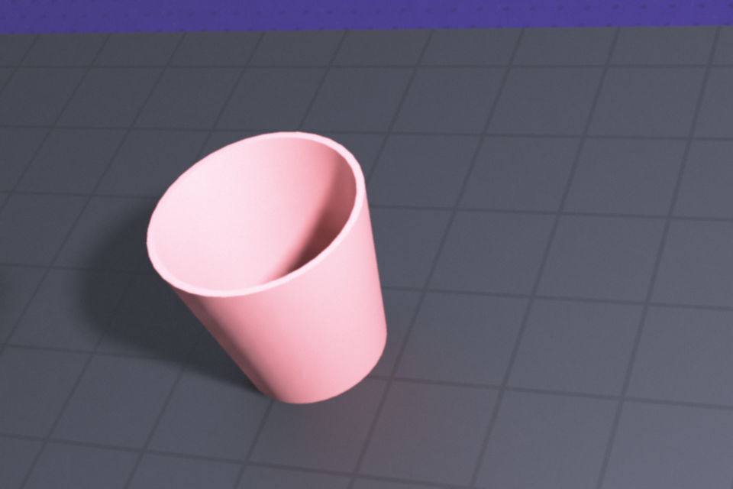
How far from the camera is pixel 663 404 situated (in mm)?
602

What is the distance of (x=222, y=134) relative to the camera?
31.20 inches

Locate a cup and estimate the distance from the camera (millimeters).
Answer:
(266,238), 673 millimeters

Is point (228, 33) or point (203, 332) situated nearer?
point (203, 332)

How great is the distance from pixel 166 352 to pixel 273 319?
0.111 m

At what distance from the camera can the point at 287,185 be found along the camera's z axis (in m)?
0.659

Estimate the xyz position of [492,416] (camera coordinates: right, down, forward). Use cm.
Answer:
(5.0, 6.8, 62.1)

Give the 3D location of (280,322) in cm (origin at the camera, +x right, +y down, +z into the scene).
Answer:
(-3.3, 3.0, 60.3)

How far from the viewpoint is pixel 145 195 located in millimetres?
776

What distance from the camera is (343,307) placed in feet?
2.017

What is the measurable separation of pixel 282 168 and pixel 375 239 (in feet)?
0.242

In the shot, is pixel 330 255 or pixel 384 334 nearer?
pixel 330 255

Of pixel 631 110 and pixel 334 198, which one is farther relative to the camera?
pixel 631 110

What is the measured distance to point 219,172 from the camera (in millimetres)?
651

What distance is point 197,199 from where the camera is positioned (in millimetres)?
649

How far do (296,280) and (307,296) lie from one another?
0.039ft

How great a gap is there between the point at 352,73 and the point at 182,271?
7.88 inches

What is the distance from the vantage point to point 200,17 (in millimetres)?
2104
